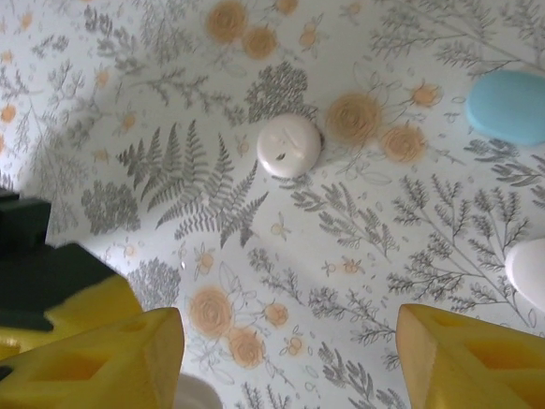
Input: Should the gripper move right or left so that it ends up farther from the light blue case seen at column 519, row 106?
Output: Left
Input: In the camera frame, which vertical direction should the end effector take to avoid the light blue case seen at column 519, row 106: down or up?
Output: Down
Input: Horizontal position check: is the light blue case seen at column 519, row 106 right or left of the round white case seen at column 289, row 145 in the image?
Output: Right
